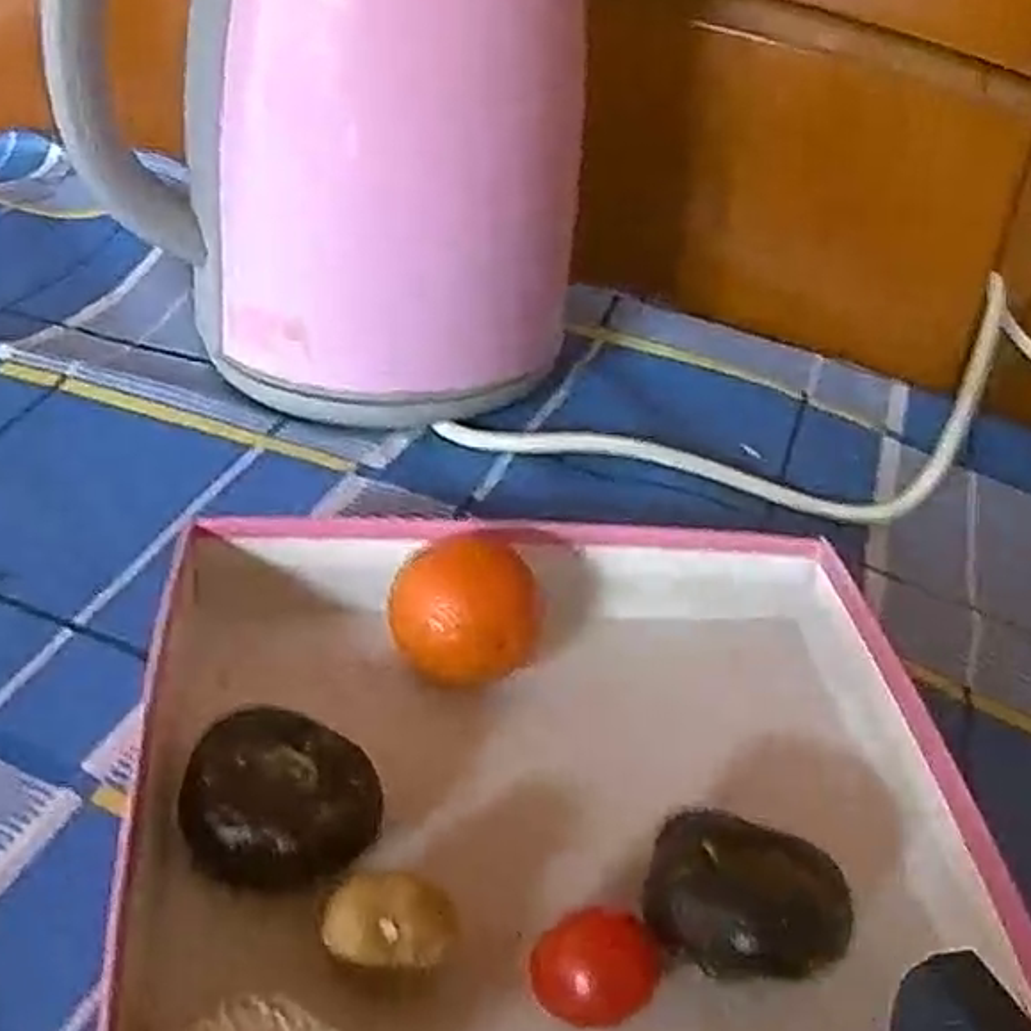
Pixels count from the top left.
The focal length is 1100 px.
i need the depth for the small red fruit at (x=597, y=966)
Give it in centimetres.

20.5 cm

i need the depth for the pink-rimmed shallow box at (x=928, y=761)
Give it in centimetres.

25.0 cm

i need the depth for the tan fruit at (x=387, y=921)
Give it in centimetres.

20.7 cm

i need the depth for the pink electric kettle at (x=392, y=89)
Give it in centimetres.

31.9 cm

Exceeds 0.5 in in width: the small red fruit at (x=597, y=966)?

yes

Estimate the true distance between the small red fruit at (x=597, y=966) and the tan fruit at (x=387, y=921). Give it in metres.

0.042 m

